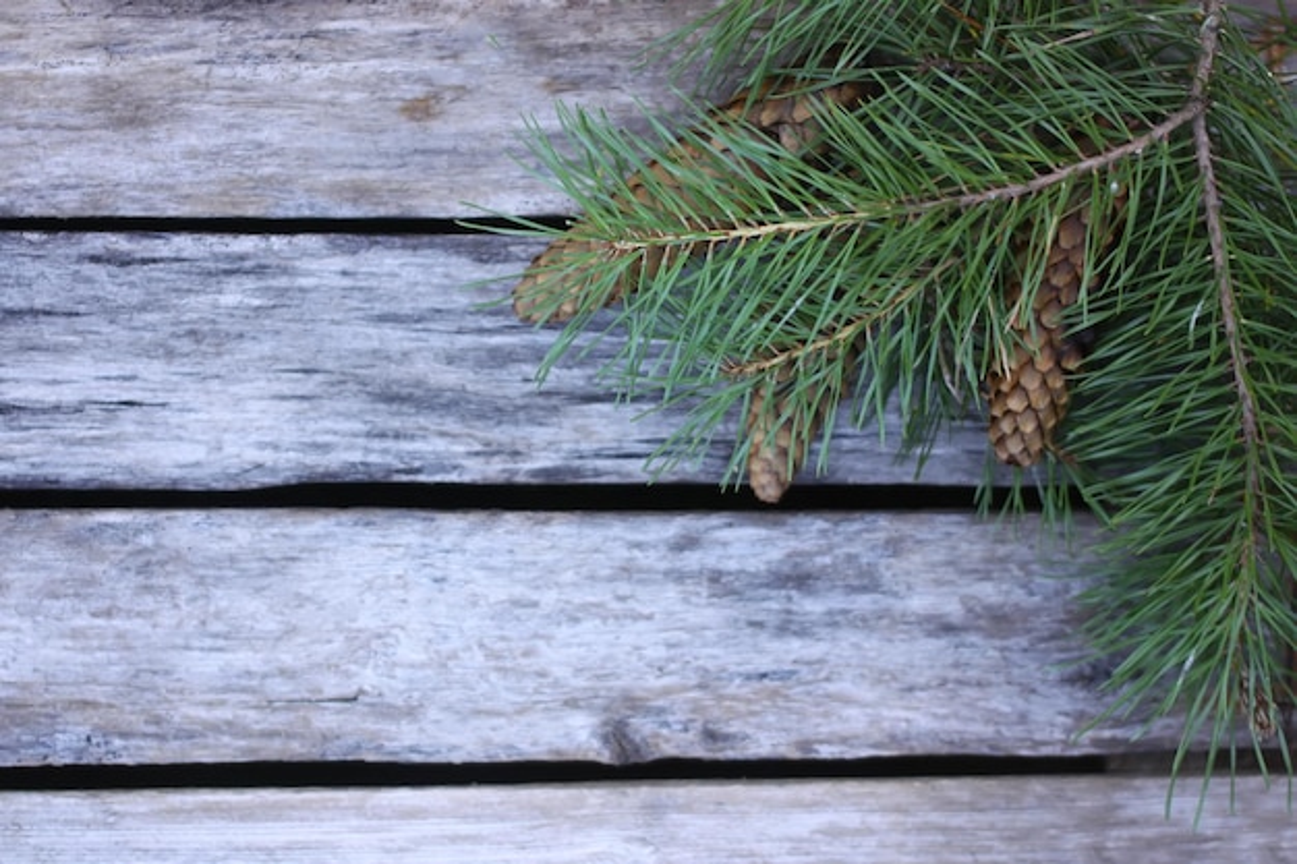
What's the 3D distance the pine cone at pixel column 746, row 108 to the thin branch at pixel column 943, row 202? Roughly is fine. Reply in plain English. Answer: The straight-line distance between the pine cone at pixel column 746, row 108 and the thin branch at pixel column 943, row 202 is 8 cm.
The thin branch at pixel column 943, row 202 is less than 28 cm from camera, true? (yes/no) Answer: no
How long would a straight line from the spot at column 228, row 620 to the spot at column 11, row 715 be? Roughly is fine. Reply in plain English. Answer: The distance separating the spot at column 228, row 620 and the spot at column 11, row 715 is roughly 8 cm.
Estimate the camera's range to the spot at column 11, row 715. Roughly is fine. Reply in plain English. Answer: Measured from the camera, the spot at column 11, row 715 is 65 cm away.
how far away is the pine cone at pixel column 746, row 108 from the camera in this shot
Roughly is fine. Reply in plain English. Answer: In camera coordinates, the pine cone at pixel column 746, row 108 has a depth of 59 cm.
